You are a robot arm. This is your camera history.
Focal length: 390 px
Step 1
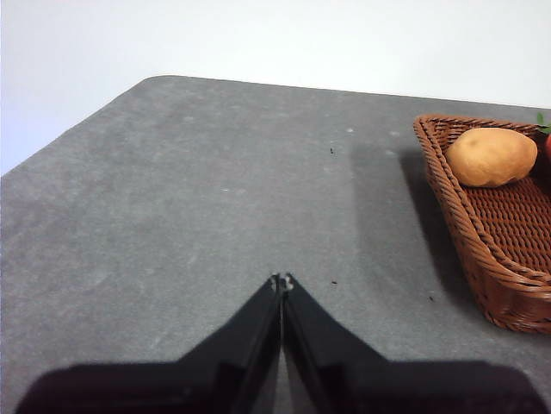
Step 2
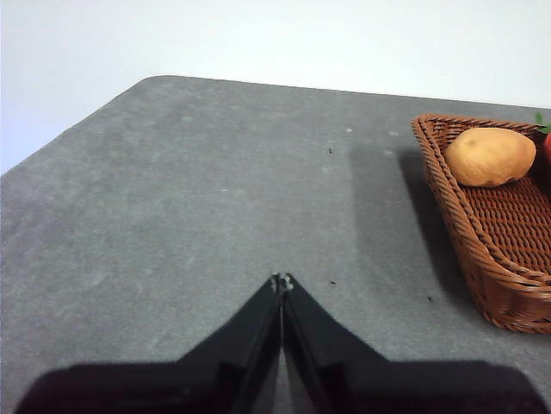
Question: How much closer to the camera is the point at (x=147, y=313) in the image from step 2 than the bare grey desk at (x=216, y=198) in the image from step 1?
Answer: 13.1cm.

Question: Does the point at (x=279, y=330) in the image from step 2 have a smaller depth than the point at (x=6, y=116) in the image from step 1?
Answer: Yep.

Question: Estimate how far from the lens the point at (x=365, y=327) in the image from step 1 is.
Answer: 27.6cm.

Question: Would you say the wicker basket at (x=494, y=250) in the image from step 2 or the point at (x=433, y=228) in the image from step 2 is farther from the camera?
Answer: The point at (x=433, y=228) in the image from step 2.

